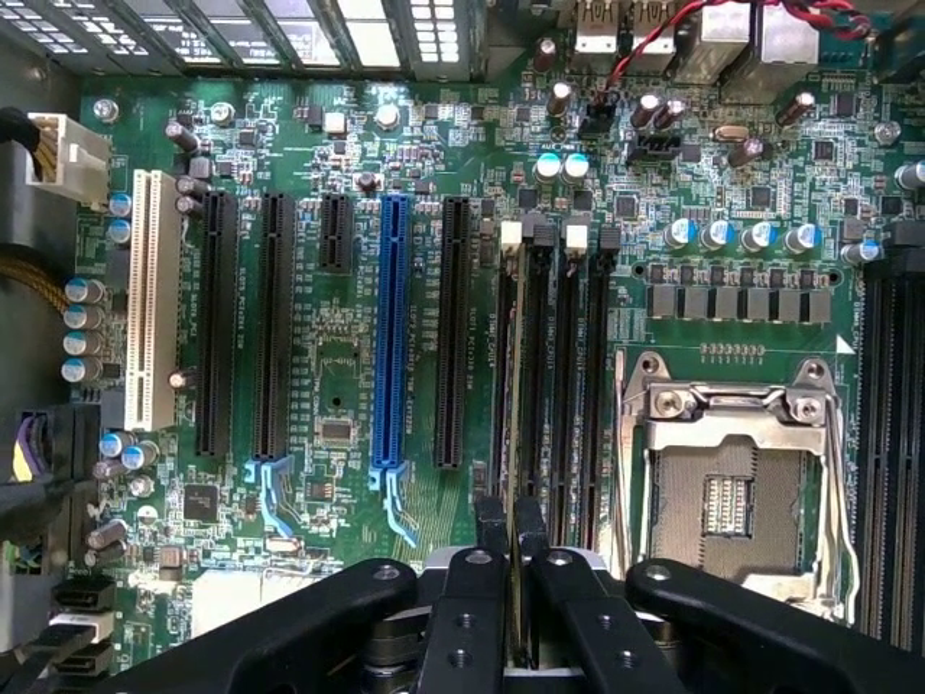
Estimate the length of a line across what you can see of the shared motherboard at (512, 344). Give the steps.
True size ≈ 27.2 cm
Edge pixels: (64, 373), (863, 322)
Apparent size = √((863 - 64)² + (373 - 322)²) = 801 px
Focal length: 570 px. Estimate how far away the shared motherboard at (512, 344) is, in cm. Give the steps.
Depth = focal length · true size / apparent size = 570 · 27.2 / 801 = 19.4 cm
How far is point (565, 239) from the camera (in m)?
0.18
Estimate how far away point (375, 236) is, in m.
0.20
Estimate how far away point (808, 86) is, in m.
0.19
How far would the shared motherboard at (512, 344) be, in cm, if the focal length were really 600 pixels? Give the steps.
Depth = focal length · true size / apparent size = 600 · 27.2 / 801 = 20.4 cm
